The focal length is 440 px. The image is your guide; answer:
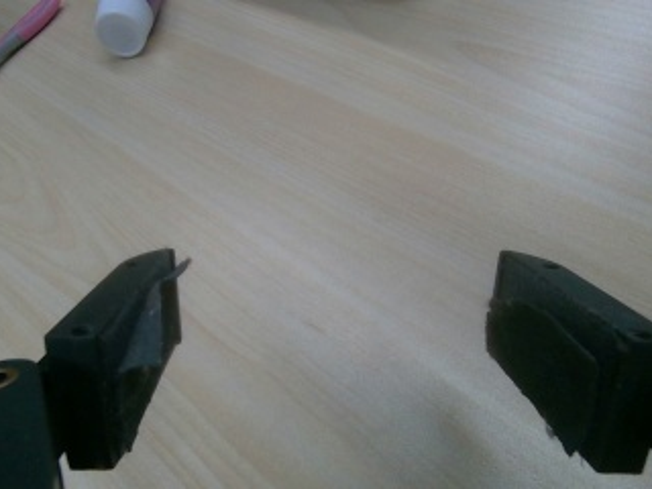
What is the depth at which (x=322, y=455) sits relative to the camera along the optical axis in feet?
0.421

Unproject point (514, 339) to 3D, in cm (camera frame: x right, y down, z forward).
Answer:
(3.8, 1.9, 9.2)

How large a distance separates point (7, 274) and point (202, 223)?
0.083m

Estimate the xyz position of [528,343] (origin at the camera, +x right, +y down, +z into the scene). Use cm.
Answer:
(3.8, 1.9, 8.7)

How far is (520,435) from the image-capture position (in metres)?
0.128

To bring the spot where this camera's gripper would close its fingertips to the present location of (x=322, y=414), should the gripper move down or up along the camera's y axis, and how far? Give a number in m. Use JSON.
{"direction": "down", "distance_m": 0.045}

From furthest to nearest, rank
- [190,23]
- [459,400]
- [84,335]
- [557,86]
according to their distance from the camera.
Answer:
[190,23] > [557,86] > [459,400] > [84,335]

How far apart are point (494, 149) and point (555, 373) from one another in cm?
12.7

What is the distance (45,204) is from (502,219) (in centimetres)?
19.2

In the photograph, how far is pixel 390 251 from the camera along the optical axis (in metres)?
0.164

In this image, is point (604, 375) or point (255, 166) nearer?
point (604, 375)

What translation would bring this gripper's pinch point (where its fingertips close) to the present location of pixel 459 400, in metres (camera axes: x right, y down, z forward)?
(0.039, 0.040, 0.021)

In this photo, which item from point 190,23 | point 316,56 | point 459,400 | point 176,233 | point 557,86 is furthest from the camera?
point 190,23

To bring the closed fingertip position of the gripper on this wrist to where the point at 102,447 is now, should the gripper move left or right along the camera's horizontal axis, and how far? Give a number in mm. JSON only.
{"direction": "left", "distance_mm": 34}

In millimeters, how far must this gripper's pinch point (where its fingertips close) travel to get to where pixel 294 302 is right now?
46

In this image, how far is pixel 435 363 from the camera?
14.1cm

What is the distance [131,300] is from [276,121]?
15.2 centimetres

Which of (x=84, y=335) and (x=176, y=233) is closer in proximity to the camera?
(x=84, y=335)

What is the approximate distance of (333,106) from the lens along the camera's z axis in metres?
0.209

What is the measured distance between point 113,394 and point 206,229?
0.117 meters

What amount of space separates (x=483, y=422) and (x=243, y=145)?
0.476ft

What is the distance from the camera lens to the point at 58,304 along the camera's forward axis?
161 mm

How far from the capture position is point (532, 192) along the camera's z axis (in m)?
0.173

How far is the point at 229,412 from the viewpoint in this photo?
0.447 feet

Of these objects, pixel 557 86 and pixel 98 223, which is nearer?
pixel 98 223

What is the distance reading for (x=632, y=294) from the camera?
148 mm

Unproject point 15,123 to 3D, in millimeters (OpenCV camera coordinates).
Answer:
(-166, -65, 223)
